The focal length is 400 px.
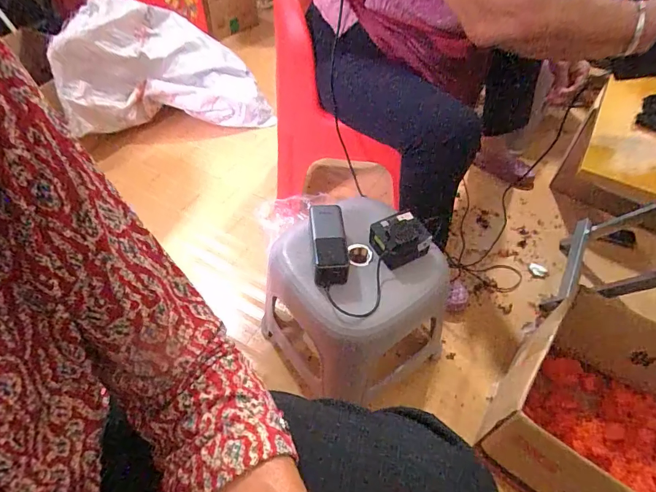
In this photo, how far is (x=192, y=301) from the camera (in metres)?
0.328

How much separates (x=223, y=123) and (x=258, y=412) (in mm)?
1293

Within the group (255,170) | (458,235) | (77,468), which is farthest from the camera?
(255,170)

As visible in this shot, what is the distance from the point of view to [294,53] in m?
0.925

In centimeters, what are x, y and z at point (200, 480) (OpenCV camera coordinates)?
(-8.2, 15.2, 25.9)

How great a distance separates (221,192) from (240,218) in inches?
6.89

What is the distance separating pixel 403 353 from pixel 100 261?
0.744 m

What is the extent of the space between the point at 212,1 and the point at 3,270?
2104mm

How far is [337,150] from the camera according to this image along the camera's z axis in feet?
3.337

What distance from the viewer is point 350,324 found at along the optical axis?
1.950 ft

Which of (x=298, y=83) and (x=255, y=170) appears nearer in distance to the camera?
(x=298, y=83)

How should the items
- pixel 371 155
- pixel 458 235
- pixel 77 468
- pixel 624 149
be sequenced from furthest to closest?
pixel 458 235 → pixel 371 155 → pixel 624 149 → pixel 77 468

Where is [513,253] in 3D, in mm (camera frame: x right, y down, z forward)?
(509, 19, 1094)

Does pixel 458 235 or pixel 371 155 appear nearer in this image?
pixel 371 155

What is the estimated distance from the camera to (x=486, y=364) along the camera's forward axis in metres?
0.860

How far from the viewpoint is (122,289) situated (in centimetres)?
25.6

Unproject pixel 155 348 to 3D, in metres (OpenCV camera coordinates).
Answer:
(-0.123, 0.074, 0.287)

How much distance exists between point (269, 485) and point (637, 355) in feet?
2.733

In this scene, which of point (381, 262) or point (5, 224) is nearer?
point (5, 224)

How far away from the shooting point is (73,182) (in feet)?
0.743

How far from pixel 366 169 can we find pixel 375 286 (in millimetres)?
644

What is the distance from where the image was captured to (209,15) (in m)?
1.983

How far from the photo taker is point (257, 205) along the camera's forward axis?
45.21 inches
